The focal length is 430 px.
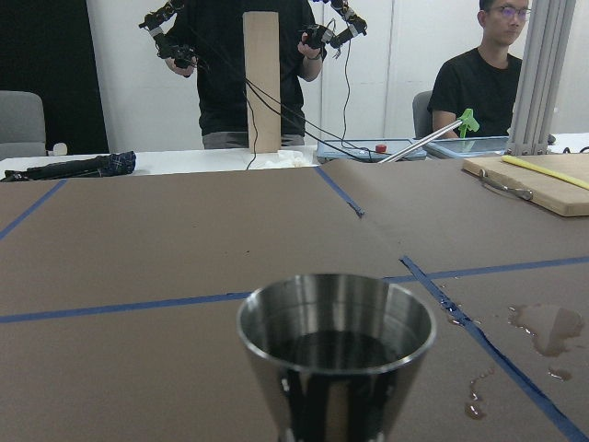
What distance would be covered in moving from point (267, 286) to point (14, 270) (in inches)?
14.17

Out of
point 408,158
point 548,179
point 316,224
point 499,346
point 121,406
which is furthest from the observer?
point 408,158

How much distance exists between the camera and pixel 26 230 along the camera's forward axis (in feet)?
1.582

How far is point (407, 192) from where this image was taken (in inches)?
23.49

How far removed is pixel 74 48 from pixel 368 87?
162.6cm

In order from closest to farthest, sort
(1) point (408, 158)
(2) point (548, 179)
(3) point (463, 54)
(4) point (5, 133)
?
(2) point (548, 179), (1) point (408, 158), (3) point (463, 54), (4) point (5, 133)

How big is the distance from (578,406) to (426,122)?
1.821 meters

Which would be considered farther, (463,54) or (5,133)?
(5,133)

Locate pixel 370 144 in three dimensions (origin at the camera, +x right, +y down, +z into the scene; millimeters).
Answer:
(227, -239, 1290)

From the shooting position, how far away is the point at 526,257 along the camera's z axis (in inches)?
16.10

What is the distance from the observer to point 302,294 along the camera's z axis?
131 millimetres

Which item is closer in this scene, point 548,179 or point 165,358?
point 165,358

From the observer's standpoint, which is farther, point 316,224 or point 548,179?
point 548,179

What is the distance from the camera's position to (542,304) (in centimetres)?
33.4

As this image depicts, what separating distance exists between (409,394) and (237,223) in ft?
0.990

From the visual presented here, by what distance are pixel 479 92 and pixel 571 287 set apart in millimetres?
1689

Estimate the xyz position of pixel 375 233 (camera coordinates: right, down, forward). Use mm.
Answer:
(88, 11, 466)

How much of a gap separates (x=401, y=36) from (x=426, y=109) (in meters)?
0.897

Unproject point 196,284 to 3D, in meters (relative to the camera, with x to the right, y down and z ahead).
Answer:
(-0.085, 0.052, 0.367)

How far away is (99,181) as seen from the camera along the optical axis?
0.664m

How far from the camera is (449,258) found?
16.07 inches

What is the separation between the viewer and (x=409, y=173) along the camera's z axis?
69.3 cm

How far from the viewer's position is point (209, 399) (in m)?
0.245
